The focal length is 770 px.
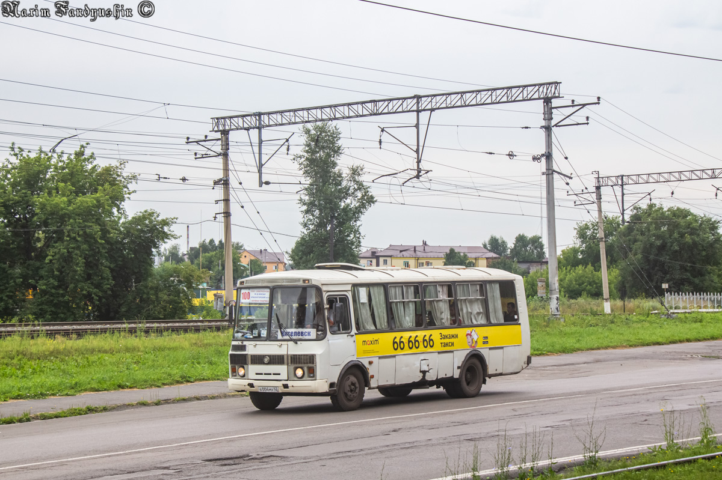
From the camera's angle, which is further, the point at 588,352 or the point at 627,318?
the point at 627,318

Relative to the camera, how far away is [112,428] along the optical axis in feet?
41.5

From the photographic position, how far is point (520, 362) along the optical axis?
18.1m

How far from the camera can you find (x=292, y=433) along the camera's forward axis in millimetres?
11500

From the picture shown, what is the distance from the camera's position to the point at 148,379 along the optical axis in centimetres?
1961

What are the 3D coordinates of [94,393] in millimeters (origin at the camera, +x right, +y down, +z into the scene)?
(-6174, 3564, 17844)

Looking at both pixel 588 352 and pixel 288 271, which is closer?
pixel 288 271

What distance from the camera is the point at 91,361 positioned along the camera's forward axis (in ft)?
73.0

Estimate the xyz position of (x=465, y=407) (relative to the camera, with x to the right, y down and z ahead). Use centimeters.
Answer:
(200, 321, 1479)

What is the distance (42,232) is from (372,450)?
43.6 m

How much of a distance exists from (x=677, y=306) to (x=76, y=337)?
50.8m

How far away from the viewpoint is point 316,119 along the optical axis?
32344 mm

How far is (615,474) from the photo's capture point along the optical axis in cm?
794

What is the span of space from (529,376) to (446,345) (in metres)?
6.72

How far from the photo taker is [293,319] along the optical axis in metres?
14.2

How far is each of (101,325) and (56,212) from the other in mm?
15628

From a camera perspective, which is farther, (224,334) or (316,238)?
(316,238)

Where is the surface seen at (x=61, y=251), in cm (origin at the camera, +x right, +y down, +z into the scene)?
(-1825, 70, 4703)

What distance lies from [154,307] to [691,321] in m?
35.0

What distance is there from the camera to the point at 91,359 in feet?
74.0

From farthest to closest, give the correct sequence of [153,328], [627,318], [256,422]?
[627,318]
[153,328]
[256,422]

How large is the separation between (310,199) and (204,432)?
62402mm

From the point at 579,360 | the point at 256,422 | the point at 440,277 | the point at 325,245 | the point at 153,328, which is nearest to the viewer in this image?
the point at 256,422
